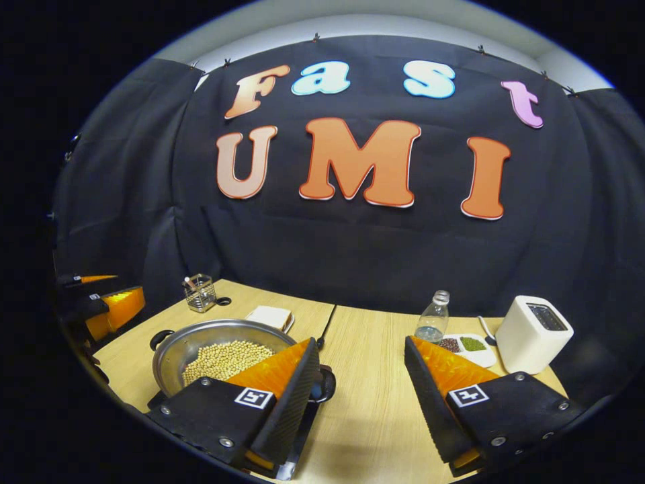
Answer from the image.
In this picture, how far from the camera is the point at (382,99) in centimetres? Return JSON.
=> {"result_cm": 53.3}
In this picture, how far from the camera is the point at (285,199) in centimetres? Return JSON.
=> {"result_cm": 71.2}
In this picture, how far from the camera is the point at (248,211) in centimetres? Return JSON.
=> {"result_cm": 76.7}
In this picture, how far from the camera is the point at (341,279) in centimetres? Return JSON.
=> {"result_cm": 72.0}
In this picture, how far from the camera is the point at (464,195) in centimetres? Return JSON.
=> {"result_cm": 53.3}
